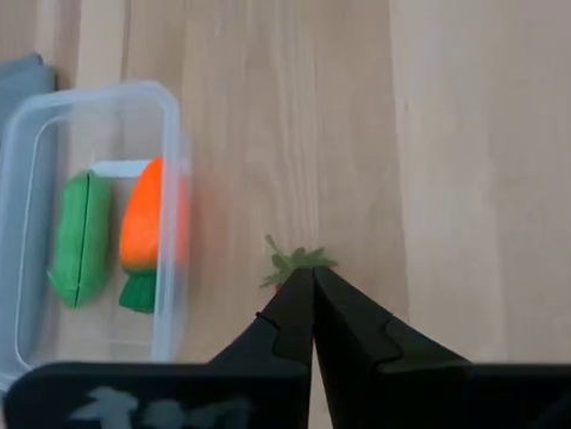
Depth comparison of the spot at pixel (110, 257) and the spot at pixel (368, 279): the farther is the spot at pixel (110, 257).
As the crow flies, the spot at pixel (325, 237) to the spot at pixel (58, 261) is 167 millimetres.
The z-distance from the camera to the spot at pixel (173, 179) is 203 millimetres.
